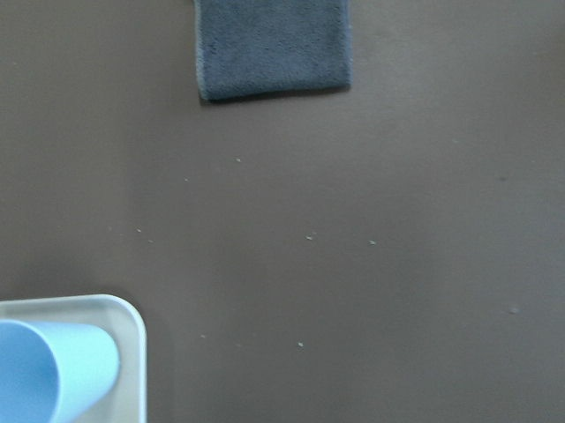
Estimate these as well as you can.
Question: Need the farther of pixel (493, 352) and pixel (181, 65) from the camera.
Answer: pixel (181, 65)

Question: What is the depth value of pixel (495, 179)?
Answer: around 29.8 cm

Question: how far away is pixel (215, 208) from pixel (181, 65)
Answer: around 12.9 cm

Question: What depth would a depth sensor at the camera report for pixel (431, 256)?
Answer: around 29.4 cm

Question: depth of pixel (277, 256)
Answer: around 30.8 cm

